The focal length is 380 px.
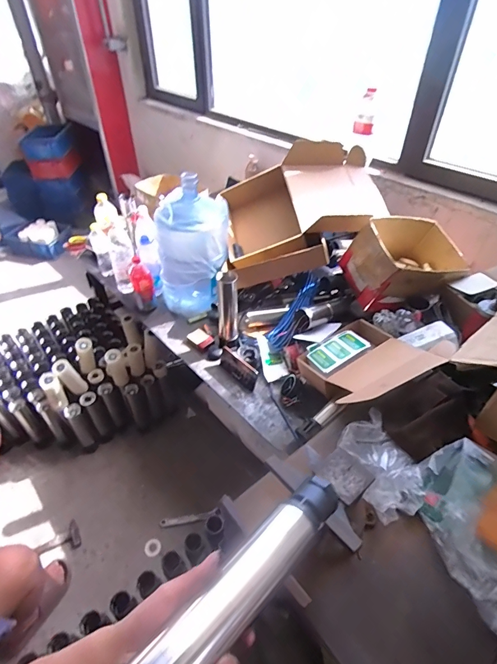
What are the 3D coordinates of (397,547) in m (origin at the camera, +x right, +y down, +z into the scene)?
(0.296, 0.428, 0.750)

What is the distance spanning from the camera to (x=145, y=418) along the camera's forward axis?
5.987ft

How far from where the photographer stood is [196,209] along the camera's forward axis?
132.2 centimetres

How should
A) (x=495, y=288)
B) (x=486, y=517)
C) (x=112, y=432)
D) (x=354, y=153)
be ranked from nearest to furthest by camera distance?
(x=486, y=517) < (x=495, y=288) < (x=354, y=153) < (x=112, y=432)

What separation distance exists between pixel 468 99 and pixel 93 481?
2175mm

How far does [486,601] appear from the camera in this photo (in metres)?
0.67

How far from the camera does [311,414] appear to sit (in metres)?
1.10

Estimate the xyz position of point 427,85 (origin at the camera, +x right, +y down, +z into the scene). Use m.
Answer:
(0.696, -0.958, 1.467)

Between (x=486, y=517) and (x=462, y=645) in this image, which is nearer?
(x=462, y=645)

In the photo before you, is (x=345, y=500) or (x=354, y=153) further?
(x=354, y=153)

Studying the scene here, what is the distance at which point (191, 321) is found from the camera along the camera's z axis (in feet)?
4.86

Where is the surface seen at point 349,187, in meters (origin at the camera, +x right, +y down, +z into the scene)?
(0.383, -0.550, 1.434)

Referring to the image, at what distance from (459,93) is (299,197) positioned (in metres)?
0.72

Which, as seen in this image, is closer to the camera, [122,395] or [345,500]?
[345,500]

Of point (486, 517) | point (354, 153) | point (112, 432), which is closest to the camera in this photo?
point (486, 517)

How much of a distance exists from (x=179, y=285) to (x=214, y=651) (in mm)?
1162

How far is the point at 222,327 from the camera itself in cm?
131.1

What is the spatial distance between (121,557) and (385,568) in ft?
3.58

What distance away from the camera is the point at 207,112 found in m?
2.50

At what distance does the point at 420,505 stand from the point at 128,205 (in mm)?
1696

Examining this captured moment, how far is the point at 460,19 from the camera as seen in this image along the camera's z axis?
1.30 m

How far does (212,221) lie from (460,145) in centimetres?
106.6

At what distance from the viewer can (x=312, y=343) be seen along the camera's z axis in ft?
3.93
